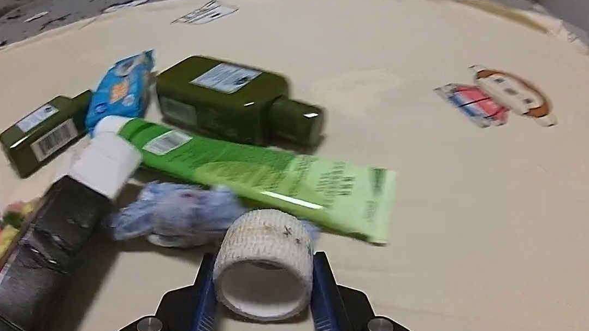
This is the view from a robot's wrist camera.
To keep a tool well away from the green tube, on which side of the blue packet seen at 123,89 should it wait, right or left in the image?
(1) right
(2) left
Answer: (2) left
If the white roll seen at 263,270 and the blue packet seen at 123,89 were towed in a line straight toward the camera, would the white roll be in front?
(1) yes
(2) no
Answer: (1) yes
If a sideways scanning beam hits the green tube after the blue packet seen at 123,89, is it travelling toward the right or left?
(1) right
(2) left
Answer: (1) right
